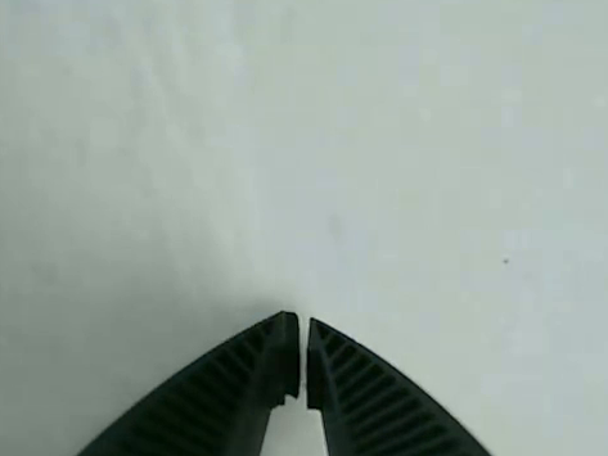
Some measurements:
the surface at [468, 260] depth from viewpoint: 12.8 cm
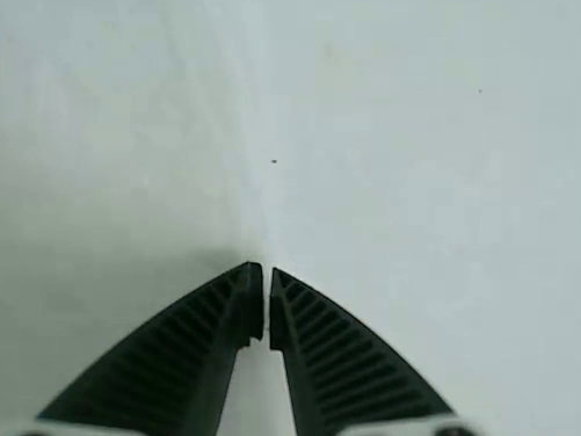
the surface at [91, 326] depth from viewpoint: 12.4 cm
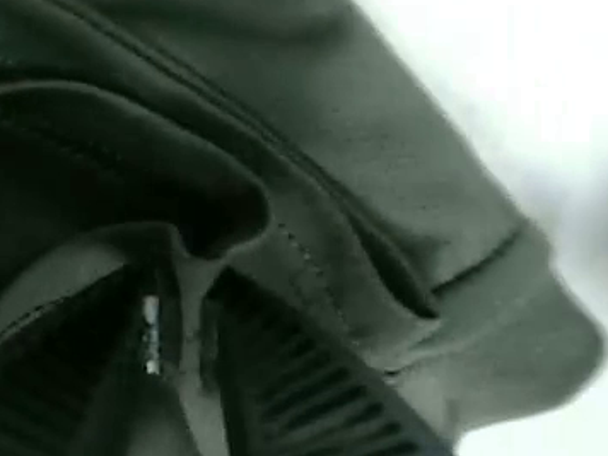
the surface at [489, 214] depth from viewpoint: 14.0 cm
